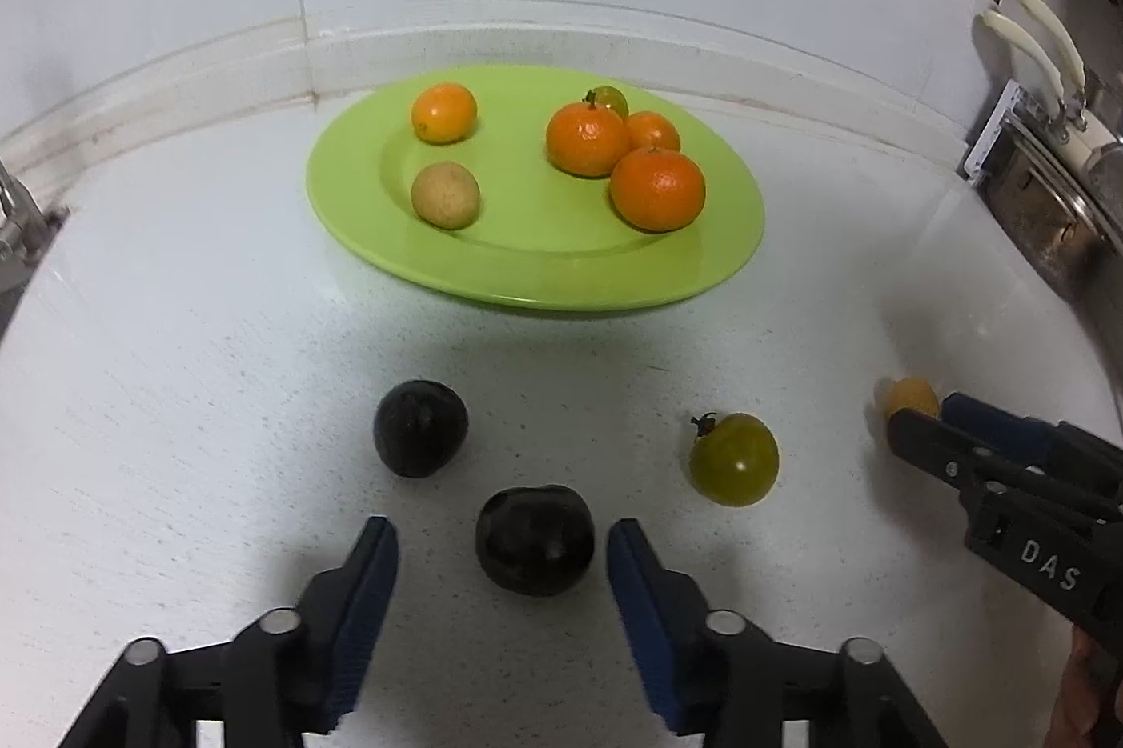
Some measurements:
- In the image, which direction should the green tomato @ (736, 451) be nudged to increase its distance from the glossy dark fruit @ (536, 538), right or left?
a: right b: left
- a
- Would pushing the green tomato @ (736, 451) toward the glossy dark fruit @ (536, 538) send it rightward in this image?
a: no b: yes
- a
